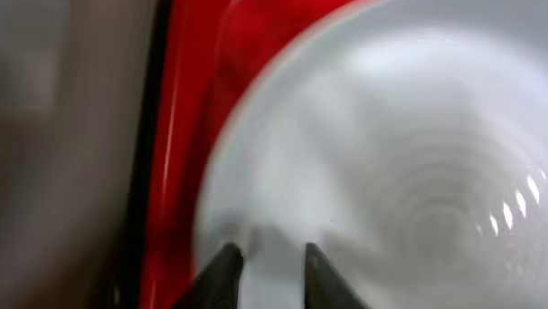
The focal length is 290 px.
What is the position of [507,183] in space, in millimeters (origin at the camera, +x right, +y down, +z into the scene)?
(98, 12, 122)

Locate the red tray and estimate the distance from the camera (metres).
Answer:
(177, 80), 0.105 metres

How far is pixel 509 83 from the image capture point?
0.398ft

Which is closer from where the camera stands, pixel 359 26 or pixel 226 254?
pixel 226 254

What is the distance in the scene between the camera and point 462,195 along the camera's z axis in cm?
12.1

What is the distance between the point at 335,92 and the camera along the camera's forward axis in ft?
0.382

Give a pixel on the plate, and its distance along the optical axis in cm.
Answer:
(391, 153), 11.9 cm

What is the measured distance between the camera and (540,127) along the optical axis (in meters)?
0.122

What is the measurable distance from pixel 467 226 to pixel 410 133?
46 millimetres

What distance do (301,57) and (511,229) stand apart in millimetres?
112

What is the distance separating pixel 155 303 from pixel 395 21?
0.141 meters

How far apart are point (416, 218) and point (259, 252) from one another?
6.5cm

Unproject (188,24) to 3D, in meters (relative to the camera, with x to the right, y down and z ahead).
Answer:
(-0.031, -0.047, 0.106)

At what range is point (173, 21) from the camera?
0.345 ft

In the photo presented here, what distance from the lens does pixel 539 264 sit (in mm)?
120

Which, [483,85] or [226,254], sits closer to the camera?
[226,254]

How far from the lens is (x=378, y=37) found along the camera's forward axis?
0.116 meters

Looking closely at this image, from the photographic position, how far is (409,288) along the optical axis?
0.119 m
